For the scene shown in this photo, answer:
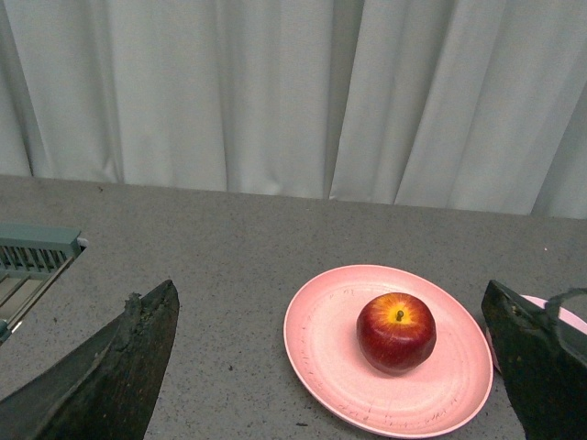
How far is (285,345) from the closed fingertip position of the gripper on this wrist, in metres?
0.30

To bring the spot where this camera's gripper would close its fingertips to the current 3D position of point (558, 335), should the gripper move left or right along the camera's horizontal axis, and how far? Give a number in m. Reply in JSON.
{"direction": "right", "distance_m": 0.045}

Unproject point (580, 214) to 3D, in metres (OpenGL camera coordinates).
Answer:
(0.564, 0.023, -0.712)

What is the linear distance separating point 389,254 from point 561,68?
0.39m

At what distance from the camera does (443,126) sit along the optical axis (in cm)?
61.4

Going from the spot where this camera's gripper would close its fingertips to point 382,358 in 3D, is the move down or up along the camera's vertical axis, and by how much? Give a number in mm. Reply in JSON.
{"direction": "down", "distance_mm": 114}

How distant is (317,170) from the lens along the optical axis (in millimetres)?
682

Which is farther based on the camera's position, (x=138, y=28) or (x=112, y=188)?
(x=112, y=188)

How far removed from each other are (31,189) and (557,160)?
3.251ft

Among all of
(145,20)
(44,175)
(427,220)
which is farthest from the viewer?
(44,175)

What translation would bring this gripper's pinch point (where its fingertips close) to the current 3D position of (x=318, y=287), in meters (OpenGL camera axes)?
(0.023, -0.062, -0.375)

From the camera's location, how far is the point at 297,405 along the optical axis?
14.40 inches

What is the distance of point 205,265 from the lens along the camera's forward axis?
0.54m

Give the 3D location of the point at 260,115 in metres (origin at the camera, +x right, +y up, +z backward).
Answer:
(-0.057, 0.192, -0.640)

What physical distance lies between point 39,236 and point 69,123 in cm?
22.6

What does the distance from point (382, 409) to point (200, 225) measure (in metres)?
0.40

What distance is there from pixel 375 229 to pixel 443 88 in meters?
0.25

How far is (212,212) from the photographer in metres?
0.66

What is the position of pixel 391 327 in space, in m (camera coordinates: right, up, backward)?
(0.097, -0.101, -0.362)

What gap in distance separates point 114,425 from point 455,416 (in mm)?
362

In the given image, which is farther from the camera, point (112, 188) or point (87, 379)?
point (112, 188)

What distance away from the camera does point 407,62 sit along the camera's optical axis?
57.9 cm

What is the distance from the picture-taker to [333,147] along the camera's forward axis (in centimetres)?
66.6

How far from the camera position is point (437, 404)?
36.4 centimetres

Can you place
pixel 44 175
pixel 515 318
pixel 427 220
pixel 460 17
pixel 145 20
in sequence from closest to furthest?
pixel 515 318
pixel 460 17
pixel 145 20
pixel 427 220
pixel 44 175

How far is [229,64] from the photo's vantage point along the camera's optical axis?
60.3 cm

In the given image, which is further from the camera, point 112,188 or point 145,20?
point 112,188
